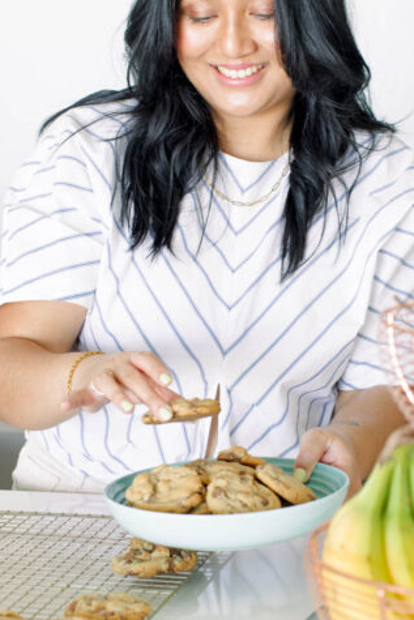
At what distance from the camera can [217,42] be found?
5.40 feet

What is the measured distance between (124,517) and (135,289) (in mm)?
634

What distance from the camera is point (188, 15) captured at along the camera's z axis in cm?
166

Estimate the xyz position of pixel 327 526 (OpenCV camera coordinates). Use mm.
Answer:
(80, 143, 913)

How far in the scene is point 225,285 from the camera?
1758 millimetres

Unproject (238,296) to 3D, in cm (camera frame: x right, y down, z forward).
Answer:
(4, -2, 175)

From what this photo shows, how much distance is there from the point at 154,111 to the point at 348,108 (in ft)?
0.81

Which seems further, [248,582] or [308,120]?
[308,120]

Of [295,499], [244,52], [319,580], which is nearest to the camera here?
[319,580]

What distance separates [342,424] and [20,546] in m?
0.43

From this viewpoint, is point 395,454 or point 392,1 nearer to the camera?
point 395,454

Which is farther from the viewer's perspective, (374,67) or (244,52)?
(374,67)

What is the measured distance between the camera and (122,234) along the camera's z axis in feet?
5.75

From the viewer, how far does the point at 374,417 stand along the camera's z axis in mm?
1659

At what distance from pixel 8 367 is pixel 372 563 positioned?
0.85m

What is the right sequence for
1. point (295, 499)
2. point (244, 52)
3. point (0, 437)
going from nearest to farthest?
point (295, 499) → point (244, 52) → point (0, 437)

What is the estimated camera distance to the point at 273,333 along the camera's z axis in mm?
1743

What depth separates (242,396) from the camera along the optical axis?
5.70 feet

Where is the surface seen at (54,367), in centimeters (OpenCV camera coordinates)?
(-17, 6, 156)

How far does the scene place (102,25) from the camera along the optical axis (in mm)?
3042

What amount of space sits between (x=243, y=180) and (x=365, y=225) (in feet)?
0.55

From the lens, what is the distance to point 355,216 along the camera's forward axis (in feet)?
5.74

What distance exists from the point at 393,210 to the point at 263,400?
11.5 inches
